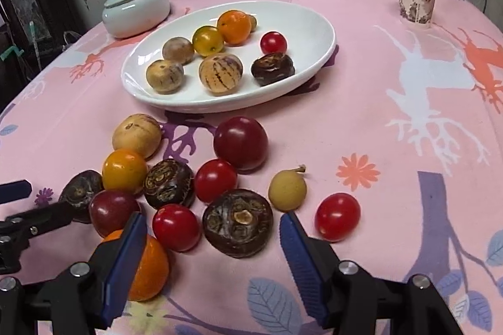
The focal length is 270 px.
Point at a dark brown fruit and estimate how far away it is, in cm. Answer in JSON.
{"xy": [238, 221], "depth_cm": 15.4}
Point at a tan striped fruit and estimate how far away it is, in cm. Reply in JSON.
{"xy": [219, 71], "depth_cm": 23.7}
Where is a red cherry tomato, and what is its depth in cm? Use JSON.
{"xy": [336, 219], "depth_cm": 13.8}
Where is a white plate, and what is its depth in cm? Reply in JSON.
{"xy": [310, 36], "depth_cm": 28.9}
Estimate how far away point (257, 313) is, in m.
0.13
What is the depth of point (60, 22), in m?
1.18
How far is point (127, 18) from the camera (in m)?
0.43
